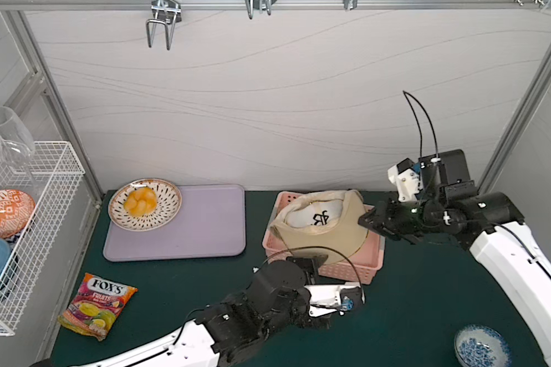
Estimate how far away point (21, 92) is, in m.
0.884
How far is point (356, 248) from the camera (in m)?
0.763
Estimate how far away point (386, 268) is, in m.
0.972
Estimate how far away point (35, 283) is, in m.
0.652
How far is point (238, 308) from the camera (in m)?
0.593
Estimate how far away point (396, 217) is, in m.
0.689
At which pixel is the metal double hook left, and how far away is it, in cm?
(167, 10), 79.8 cm
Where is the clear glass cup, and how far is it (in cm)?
(13, 145), 70.0 cm
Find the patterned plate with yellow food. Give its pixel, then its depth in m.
(138, 204), 1.155 m
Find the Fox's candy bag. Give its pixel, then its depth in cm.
(98, 299), 98.2 cm
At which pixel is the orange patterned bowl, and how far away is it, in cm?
(4, 213), 72.6 cm
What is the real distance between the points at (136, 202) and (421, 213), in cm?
80.8
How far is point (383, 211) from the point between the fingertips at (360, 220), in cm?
11.0
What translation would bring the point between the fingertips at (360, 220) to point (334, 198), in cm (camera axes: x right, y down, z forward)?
-3.1, -5.3, 12.9
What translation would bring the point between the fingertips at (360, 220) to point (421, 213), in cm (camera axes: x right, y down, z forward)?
6.9, -1.0, -13.8
